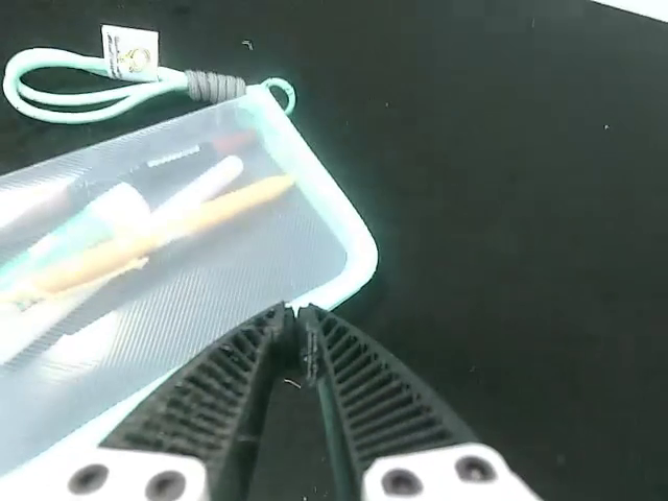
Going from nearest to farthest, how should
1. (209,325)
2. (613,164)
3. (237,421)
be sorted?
(237,421) < (209,325) < (613,164)

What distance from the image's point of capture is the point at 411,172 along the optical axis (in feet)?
0.91

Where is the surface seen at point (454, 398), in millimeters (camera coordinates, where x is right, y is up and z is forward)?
(60, -73, 225)

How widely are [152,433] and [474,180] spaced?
9.58 inches

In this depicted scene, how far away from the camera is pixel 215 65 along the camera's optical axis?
29.0 centimetres

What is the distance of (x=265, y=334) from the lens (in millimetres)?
114

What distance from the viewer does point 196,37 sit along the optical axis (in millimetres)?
299

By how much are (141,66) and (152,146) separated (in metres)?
0.05

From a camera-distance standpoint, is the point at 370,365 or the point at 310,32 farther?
the point at 310,32

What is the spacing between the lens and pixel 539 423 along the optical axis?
22.7 centimetres

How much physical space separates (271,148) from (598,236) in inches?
7.83

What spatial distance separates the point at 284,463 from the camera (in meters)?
0.20

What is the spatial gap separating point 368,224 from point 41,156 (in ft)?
0.57

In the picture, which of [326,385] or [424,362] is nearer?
[326,385]

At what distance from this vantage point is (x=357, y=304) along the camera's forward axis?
236mm

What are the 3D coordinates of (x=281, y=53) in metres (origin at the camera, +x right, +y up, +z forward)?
(-0.030, 0.121, 0.305)

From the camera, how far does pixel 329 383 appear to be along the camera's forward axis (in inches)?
3.97

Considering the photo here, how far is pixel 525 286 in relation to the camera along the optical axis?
0.844ft

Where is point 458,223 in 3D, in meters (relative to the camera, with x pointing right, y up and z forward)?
(0.073, 0.011, 0.267)

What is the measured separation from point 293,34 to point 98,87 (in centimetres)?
12.6

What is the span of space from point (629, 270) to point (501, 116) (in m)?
0.12

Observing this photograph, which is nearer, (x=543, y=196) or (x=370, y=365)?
(x=370, y=365)

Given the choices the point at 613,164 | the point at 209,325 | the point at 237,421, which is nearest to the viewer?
the point at 237,421
